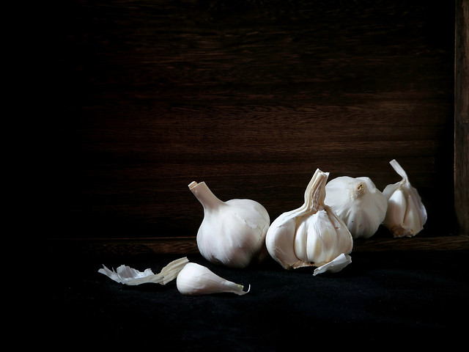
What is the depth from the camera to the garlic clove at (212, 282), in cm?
20.8
